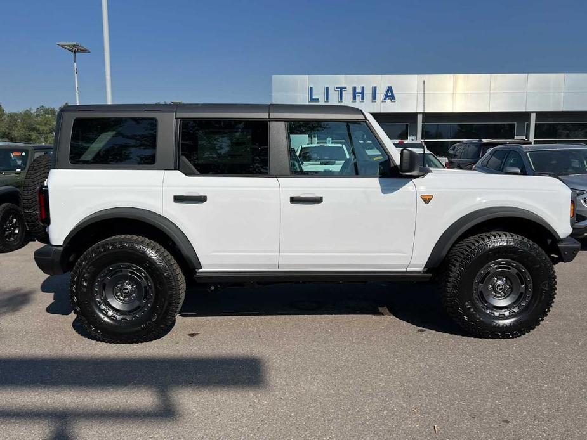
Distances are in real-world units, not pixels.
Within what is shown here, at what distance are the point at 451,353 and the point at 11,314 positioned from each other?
14.1ft

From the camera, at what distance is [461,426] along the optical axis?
2697 millimetres

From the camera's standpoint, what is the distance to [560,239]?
13.0 ft

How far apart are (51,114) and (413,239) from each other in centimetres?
7131

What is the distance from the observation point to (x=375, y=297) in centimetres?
513

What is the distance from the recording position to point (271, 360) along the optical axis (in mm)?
3559

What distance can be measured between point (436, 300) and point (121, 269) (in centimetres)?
331

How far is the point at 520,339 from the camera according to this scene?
155 inches

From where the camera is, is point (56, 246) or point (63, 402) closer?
point (63, 402)

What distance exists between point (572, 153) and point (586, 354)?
18.8 ft

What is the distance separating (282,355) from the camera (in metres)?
3.64

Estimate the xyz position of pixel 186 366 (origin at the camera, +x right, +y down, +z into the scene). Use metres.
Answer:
(-0.82, 1.12, 3.47)

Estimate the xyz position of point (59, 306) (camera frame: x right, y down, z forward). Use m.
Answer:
(-2.51, 0.93, 4.86)

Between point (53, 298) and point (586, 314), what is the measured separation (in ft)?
18.6

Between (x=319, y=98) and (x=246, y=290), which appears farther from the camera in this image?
(x=319, y=98)

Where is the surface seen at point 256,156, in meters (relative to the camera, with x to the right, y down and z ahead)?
(-0.32, -0.55, 3.90)

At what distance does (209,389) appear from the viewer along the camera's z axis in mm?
3133

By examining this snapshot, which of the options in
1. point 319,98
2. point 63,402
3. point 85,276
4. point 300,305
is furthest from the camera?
point 319,98

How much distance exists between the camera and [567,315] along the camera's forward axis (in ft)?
14.7

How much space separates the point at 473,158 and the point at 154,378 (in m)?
14.5

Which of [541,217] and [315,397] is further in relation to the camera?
[541,217]

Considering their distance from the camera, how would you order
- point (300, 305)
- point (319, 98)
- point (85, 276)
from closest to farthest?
point (85, 276) → point (300, 305) → point (319, 98)

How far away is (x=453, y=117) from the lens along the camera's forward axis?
24922mm
